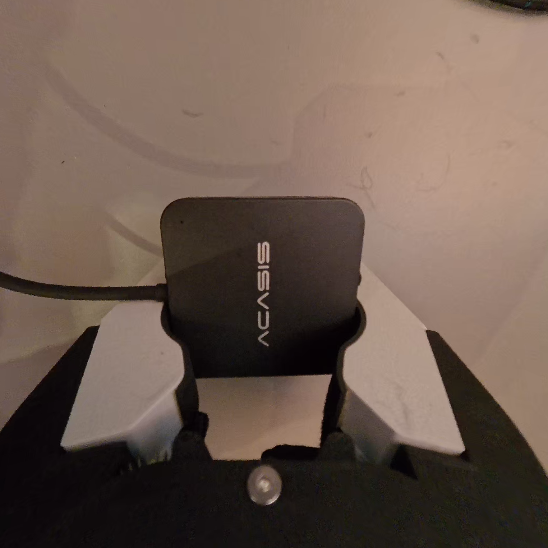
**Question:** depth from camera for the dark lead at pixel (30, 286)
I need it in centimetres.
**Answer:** 9.3 cm

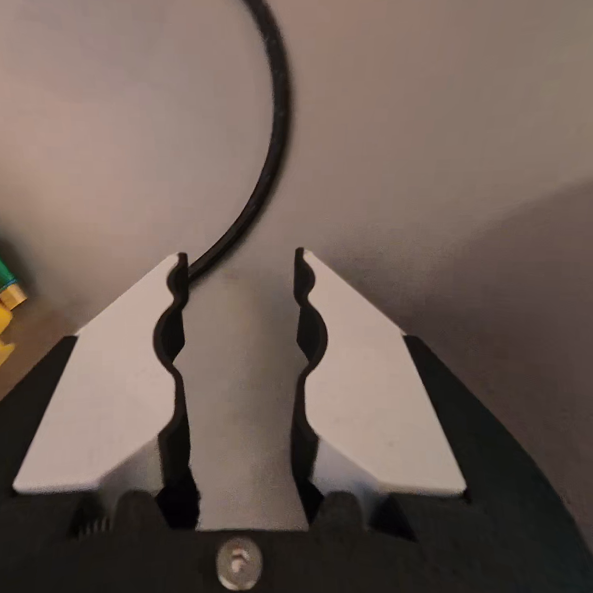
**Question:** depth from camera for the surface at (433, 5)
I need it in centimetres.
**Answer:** 16.5 cm

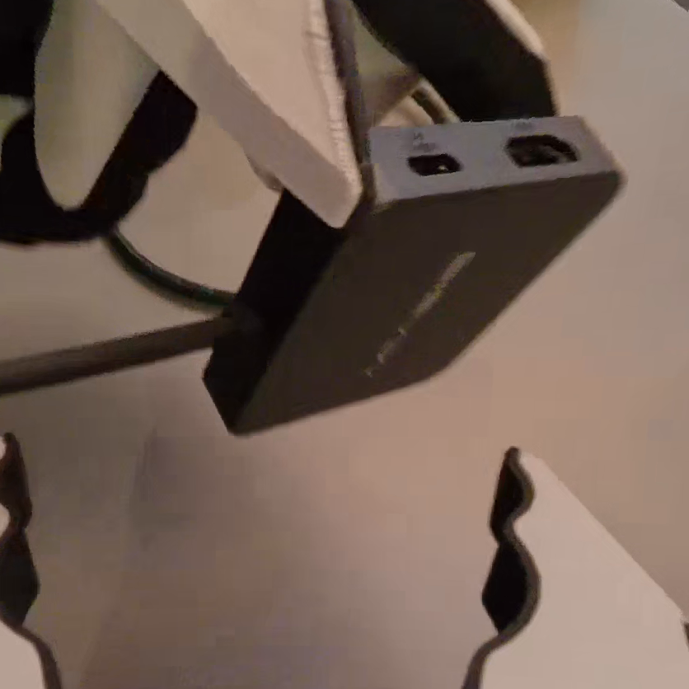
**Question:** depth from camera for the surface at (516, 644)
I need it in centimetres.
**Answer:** 7.9 cm

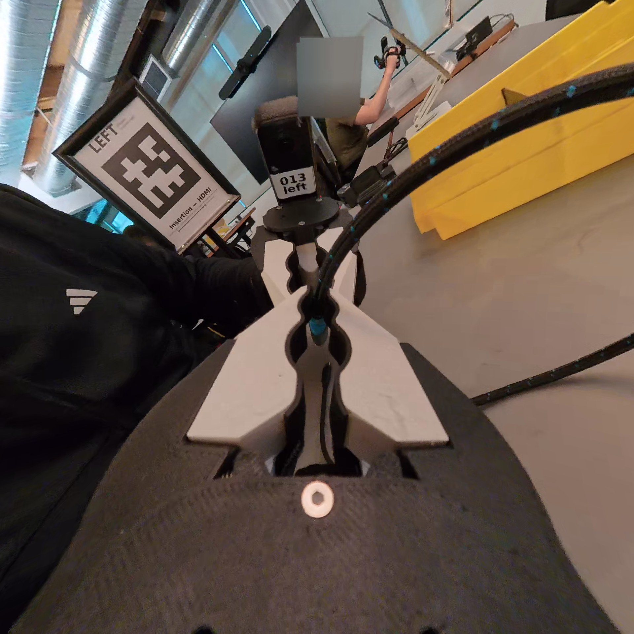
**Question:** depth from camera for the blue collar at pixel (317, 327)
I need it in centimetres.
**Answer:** 15.0 cm

